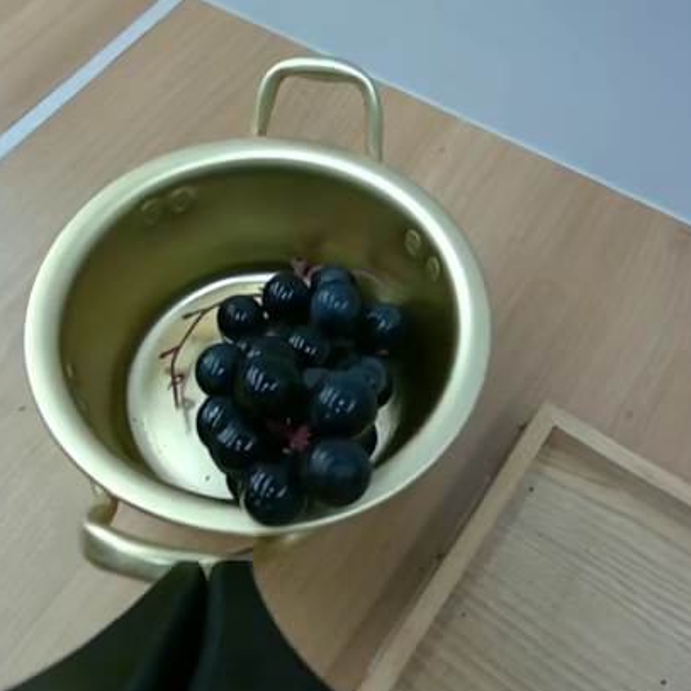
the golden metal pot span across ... 16.5 centimetres
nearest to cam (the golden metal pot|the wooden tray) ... the wooden tray
